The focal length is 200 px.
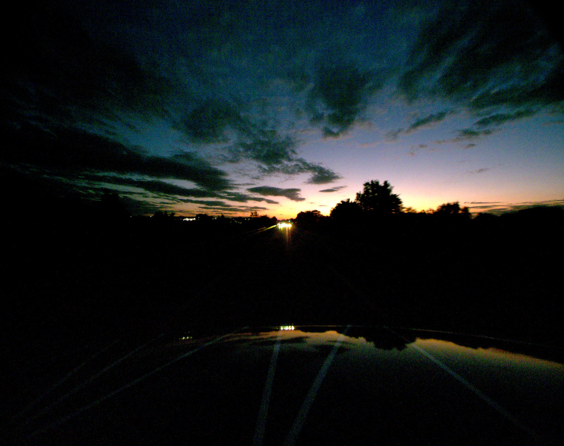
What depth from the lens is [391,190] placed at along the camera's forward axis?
40.1 meters

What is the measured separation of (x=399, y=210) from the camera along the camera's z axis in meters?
38.7

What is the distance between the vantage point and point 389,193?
1595 inches

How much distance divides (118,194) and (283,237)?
4599cm

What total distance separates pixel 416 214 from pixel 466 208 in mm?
65411

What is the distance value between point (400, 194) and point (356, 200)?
10.9m

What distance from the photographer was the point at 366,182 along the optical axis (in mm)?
45237

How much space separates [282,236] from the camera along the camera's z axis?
80.1ft

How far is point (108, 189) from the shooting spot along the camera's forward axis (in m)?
45.9

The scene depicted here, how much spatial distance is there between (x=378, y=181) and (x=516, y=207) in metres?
23.6

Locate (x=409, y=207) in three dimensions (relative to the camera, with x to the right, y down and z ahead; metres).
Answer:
(21.44, -2.97, 33.64)

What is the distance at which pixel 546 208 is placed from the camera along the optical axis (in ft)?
84.1

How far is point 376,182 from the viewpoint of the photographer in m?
43.9

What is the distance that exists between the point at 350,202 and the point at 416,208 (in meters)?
29.8

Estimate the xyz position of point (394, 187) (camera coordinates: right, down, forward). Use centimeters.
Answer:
(2325, -780, 4135)

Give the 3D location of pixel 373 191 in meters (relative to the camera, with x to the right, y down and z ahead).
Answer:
(20.88, -7.67, 45.56)

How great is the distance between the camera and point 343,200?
68.3 metres
